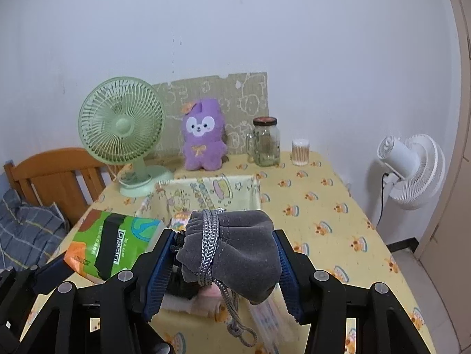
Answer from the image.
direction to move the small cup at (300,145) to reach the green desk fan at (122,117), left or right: left
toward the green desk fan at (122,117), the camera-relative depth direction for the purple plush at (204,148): closer
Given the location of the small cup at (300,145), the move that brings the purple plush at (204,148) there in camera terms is 29 cm to the right, 1 cm up and 3 cm back.
